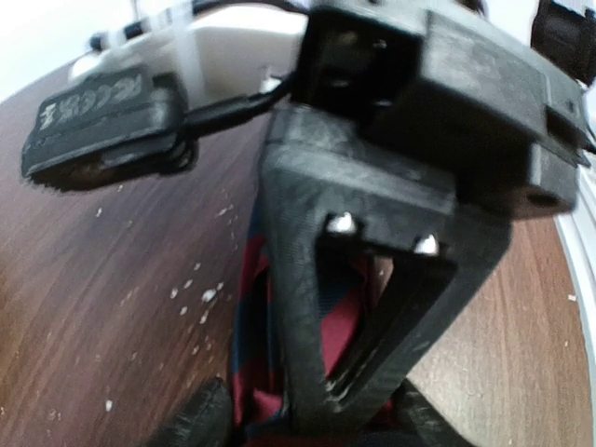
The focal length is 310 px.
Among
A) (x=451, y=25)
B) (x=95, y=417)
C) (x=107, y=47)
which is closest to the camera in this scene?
(x=451, y=25)

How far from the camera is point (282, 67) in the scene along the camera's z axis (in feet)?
0.244

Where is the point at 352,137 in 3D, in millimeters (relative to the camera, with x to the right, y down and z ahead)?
(10, -20, 62)

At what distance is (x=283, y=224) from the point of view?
0.206 ft

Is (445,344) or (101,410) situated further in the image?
(445,344)

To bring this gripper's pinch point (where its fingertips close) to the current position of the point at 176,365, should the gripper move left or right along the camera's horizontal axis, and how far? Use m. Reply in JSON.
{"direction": "left", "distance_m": 0.049}

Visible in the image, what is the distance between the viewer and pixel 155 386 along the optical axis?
96mm

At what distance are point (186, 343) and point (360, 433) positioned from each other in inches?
2.79

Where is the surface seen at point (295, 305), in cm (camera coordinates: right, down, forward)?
(-0.2, 1.6, 6.8)

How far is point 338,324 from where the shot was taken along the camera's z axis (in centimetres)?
9.6

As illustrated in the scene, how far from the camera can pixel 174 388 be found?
0.317ft

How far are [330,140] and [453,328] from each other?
0.330ft

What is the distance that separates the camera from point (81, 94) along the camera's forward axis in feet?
0.199

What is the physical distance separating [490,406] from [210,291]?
123 millimetres

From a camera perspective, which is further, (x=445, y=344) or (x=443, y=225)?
(x=445, y=344)

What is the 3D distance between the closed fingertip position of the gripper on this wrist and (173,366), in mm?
51

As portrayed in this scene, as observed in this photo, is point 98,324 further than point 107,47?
Yes

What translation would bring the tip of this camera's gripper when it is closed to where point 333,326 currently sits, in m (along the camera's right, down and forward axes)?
(0.008, -0.024, 0.002)

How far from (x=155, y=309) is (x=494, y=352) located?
0.473 feet

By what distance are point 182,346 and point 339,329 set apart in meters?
0.061

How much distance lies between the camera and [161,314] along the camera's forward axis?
11.6 cm

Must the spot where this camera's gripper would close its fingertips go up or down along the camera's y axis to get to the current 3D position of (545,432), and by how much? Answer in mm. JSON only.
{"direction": "down", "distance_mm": 29}

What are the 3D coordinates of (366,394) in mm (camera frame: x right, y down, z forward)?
(16, 43, 75)

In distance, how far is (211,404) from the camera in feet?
0.243

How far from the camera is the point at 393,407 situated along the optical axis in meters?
0.083

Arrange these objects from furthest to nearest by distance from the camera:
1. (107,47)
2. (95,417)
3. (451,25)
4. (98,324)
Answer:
(98,324), (95,417), (107,47), (451,25)

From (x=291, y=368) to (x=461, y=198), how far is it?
57 mm
